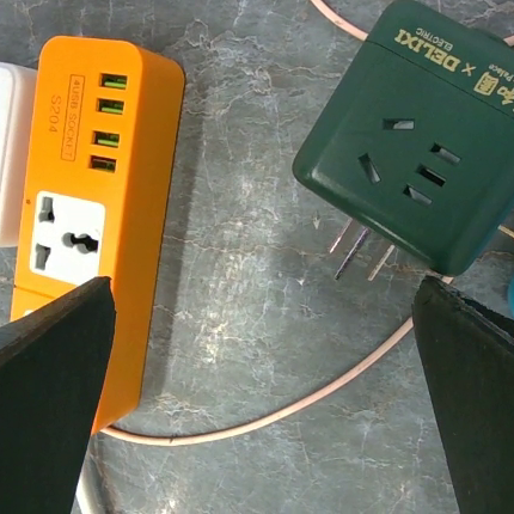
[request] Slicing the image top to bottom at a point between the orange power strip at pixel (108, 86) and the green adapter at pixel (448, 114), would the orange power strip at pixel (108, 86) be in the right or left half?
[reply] Left
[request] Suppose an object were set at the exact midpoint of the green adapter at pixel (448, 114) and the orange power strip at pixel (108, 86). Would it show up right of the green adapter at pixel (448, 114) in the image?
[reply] No
